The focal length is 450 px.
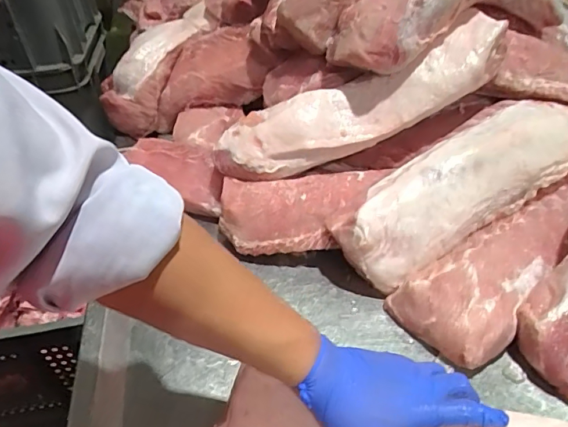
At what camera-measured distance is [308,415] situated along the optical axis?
40.0 centimetres

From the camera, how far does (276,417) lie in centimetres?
40.7

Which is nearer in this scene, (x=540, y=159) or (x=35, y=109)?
(x=35, y=109)

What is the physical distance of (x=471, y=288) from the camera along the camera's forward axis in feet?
1.757

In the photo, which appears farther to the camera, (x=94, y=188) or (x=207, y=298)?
(x=207, y=298)

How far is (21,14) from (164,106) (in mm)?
267

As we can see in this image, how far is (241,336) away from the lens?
340mm

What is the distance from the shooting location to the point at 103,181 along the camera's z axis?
30.0 centimetres

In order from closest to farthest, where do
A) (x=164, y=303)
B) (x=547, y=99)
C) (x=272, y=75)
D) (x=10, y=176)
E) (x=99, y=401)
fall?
(x=10, y=176) → (x=164, y=303) → (x=99, y=401) → (x=547, y=99) → (x=272, y=75)

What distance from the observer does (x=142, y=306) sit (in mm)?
334

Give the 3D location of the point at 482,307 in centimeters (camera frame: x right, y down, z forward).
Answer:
(22.7, 10.7, 51.4)

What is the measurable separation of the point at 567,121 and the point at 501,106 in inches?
3.61

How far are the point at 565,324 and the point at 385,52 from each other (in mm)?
397

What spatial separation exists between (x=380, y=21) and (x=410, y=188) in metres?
0.235

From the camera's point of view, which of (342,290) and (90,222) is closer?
(90,222)

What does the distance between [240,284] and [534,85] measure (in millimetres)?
585

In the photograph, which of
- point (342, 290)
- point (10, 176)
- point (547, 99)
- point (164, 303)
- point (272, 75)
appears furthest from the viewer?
point (272, 75)

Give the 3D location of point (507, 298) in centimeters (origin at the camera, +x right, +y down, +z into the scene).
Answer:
(26.4, 10.0, 53.2)

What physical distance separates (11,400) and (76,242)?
68.2cm

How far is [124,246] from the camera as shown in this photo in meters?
0.294

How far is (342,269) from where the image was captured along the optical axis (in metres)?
0.639

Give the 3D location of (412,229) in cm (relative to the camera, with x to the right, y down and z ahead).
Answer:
(16.4, 2.0, 57.9)

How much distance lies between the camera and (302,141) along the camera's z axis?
64.5 cm
